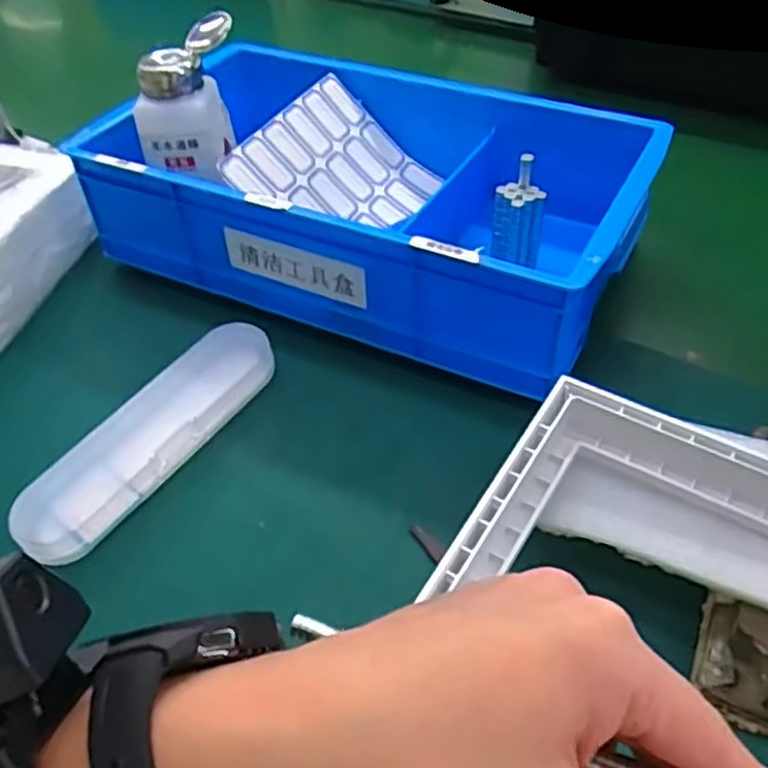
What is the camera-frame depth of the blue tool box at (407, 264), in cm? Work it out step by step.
Edges: (67, 140), (597, 306)
Real size parallel to the image plane ≈ 37.9 cm
Size in pixels = √((597 - 67)² + (306 - 140)²) = 555 px
Focal length ≈ 730 px
Distance = focal length · real size / size in pixels = 730 · 37.9 / 555 = 49.9 cm
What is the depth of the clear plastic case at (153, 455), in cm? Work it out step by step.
Edges: (22, 550), (262, 329)
Real size parallel to the image plane ≈ 18.6 cm
Size in pixels = √((262 - 22)² + (550 - 329)²) = 326 px
Distance = focal length · real size / size in pixels = 730 · 18.6 / 326 = 41.7 cm
